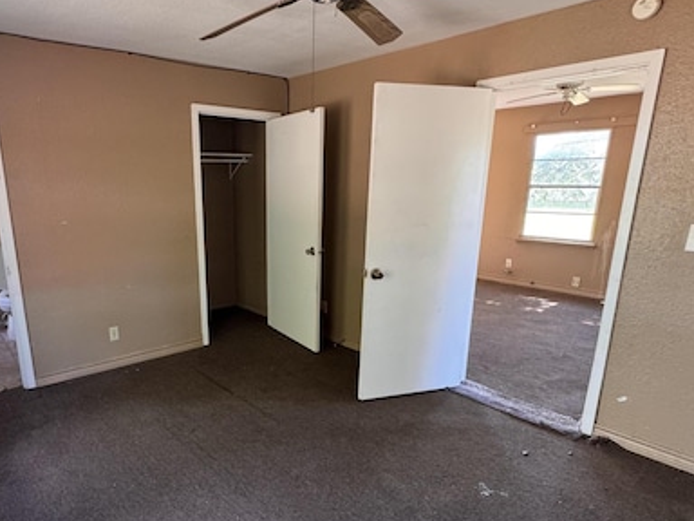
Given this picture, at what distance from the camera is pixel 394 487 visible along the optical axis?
2.14 metres

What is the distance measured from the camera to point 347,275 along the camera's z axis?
3.82 m

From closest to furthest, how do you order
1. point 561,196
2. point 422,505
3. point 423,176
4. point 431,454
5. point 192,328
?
point 422,505 < point 431,454 < point 423,176 < point 192,328 < point 561,196

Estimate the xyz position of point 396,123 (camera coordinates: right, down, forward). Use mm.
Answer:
(235, -750, 2765)

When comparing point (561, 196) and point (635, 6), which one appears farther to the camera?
point (561, 196)

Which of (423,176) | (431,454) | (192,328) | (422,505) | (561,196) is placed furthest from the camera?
(561,196)

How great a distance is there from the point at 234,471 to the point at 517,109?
18.2ft

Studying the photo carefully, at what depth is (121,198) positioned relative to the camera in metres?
3.09

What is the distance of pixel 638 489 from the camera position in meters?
2.32

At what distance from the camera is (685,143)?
2.44 metres

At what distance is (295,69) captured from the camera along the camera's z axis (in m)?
3.81

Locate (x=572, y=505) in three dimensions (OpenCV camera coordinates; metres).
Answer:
(0.95, 1.08, 2.16)

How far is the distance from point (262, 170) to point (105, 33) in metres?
1.94

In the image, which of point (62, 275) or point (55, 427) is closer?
point (55, 427)

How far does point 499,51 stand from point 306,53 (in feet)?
3.98

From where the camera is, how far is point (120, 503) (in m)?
1.82

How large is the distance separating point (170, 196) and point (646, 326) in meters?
3.00

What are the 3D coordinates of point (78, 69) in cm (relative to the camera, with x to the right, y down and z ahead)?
(-174, -123, 280)

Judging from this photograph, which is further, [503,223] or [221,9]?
[503,223]

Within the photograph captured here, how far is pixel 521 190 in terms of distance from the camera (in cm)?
635

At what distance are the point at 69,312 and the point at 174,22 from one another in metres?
1.96

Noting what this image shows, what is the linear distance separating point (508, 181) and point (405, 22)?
401 cm

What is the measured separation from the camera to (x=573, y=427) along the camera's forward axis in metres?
2.80
